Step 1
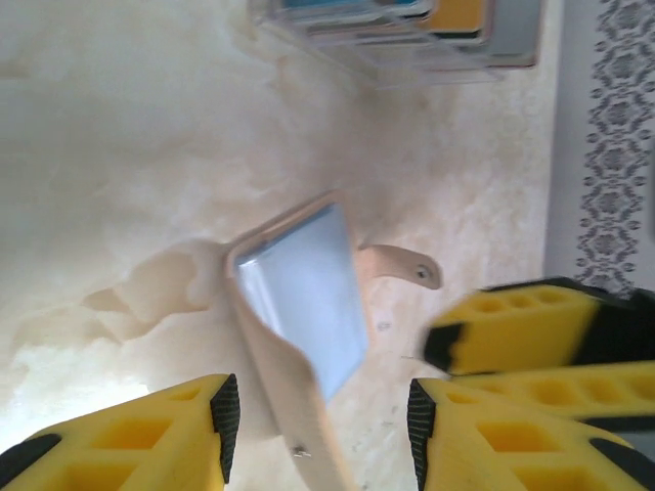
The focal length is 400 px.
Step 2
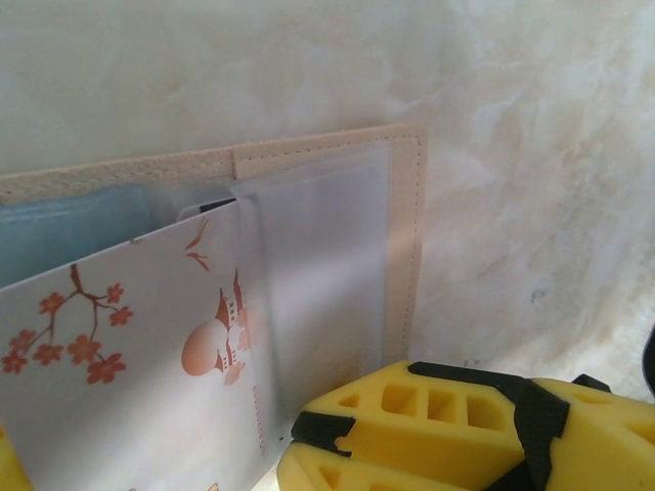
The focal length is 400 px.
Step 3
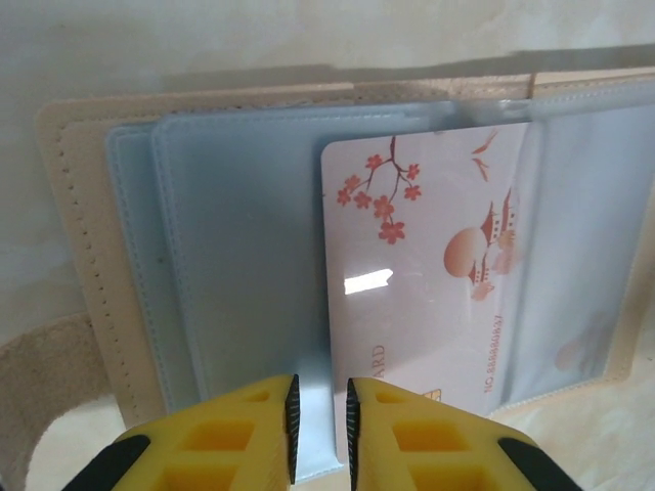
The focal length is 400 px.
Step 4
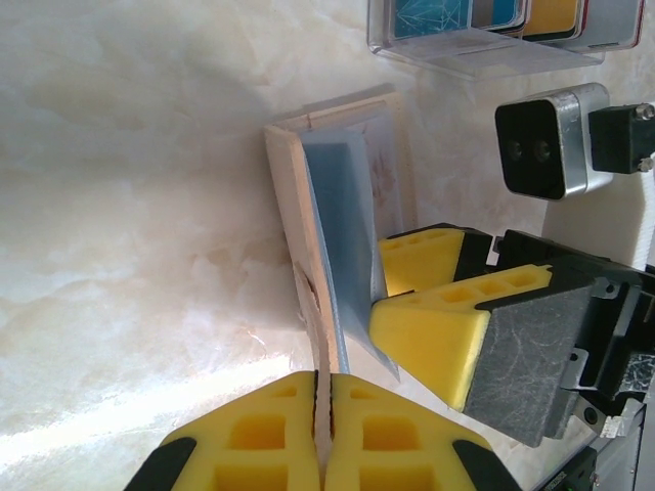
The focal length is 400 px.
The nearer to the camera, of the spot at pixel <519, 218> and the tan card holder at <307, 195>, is the tan card holder at <307, 195>.
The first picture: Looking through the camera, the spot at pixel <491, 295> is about 159 mm away.
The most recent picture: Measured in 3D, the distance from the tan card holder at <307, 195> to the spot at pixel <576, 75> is 341 mm.
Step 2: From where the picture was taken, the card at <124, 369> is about 76 mm away.
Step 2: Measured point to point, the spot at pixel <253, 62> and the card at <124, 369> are 70 mm apart.
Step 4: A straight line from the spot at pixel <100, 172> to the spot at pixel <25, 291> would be 47 mm long.
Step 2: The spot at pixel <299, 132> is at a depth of 102 mm.
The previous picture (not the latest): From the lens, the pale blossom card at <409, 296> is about 98 mm away.
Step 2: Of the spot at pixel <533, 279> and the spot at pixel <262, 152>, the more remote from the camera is the spot at pixel <533, 279>.
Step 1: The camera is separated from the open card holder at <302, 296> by 197 mm.
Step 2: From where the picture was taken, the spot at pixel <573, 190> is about 189 mm away.
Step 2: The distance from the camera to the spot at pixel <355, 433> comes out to 112 mm.
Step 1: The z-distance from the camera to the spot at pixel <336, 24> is 156 mm.
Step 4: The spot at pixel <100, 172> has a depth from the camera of 139 mm.
